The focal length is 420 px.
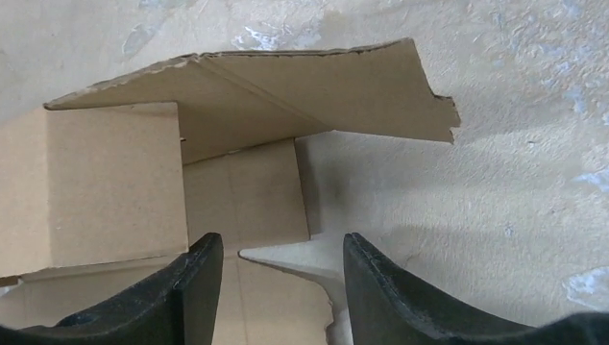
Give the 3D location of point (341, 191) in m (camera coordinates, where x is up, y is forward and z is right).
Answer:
(-0.008, 0.177, 0.015)

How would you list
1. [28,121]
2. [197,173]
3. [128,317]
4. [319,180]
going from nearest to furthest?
[128,317] < [28,121] < [319,180] < [197,173]

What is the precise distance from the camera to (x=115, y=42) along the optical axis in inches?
9.25

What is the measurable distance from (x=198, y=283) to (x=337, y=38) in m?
0.121

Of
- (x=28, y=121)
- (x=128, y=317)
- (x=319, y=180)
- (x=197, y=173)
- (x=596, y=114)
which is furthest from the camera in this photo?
(x=197, y=173)

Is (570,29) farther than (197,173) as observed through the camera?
No

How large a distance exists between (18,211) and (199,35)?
4.98 inches

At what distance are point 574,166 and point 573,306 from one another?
4.7 cm

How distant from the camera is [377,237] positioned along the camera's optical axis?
0.170m

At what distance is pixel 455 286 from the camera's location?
0.157 metres

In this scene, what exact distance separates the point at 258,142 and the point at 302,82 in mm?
64

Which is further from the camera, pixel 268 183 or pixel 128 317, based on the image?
pixel 268 183

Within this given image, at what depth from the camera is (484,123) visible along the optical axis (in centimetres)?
15.7

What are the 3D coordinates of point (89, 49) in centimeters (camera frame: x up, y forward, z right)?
(7.2, 24.4, -12.7)

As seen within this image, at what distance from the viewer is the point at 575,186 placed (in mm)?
144

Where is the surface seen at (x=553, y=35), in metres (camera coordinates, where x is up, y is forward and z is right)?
(0.047, 0.149, 0.085)

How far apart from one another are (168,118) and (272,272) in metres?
0.089

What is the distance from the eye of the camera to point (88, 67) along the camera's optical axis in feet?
0.798

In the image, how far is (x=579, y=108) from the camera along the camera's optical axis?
0.145 meters

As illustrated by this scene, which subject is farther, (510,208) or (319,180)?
(319,180)

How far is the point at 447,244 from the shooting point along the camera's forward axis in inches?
6.27

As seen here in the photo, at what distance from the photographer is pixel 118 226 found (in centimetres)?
11.5

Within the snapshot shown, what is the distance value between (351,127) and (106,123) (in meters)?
0.088
